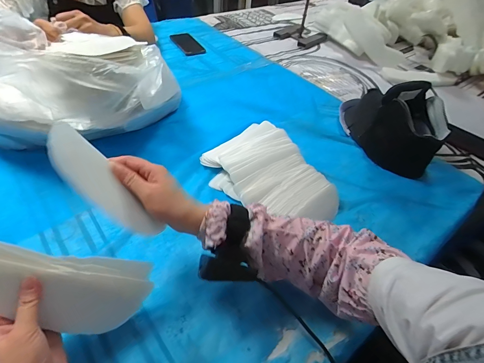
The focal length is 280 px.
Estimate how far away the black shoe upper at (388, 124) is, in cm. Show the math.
Edges: (344, 130), (450, 130)
Physical size across the view ≈ 24.9 cm
Size in the image = 450 - 344 = 106 px
Depth = focal length · physical size / size in the image = 280 · 24.9 / 106 = 65.8 cm
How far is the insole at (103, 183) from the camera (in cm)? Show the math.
Edges: (48, 133), (159, 233)
Physical size across the view ≈ 17.6 cm
Size in the image = √((159 - 48)² + (233 - 133)²) = 149 px
Depth = focal length · physical size / size in the image = 280 · 17.6 / 149 = 33.1 cm
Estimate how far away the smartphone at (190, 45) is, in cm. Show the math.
Edges: (169, 35), (205, 52)
Physical size across the view ≈ 14.5 cm
Size in the image = √((205 - 169)² + (52 - 35)²) = 40 px
Depth = focal length · physical size / size in the image = 280 · 14.5 / 40 = 101.5 cm
